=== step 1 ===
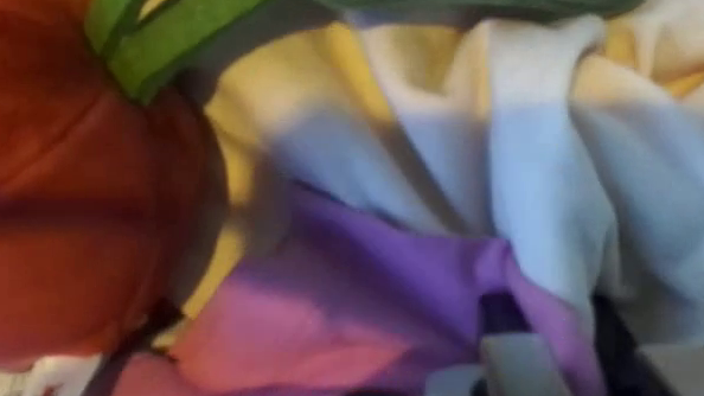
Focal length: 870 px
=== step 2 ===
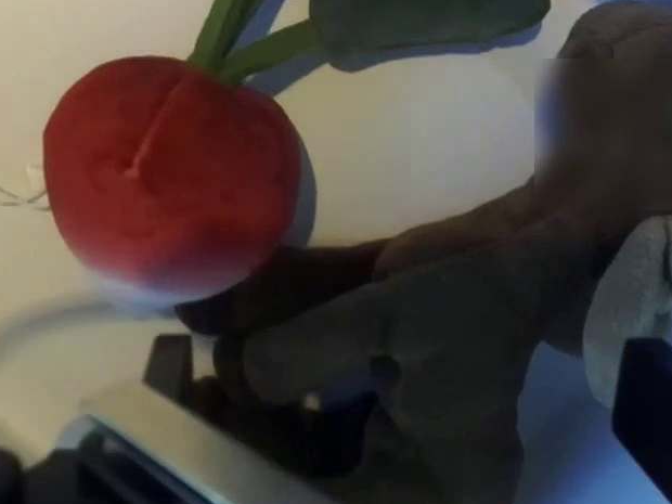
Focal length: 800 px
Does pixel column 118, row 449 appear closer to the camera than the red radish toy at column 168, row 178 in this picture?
Yes.
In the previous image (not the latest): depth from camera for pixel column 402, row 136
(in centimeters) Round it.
17
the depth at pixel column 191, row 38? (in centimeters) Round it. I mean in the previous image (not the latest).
16
